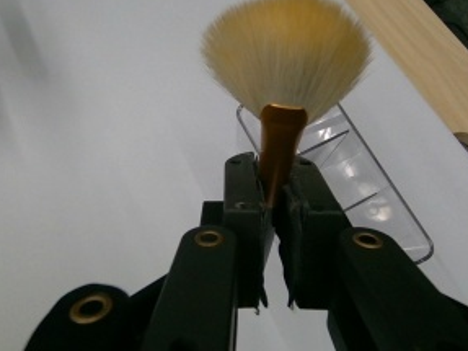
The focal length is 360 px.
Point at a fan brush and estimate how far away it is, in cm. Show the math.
Pixel: (282, 74)
Edge pixels: (248, 109), (367, 58)
Size in pixels = sqrt((367 - 248)^2 + (109 - 58)^2) = 129 px
Real size ≈ 2.9 cm
Distance from the camera = focal length * real size / size in pixels = 360 * 2.9 / 129 = 8.1 cm
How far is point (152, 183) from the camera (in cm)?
30.9
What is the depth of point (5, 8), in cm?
37.2
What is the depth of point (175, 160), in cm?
31.7
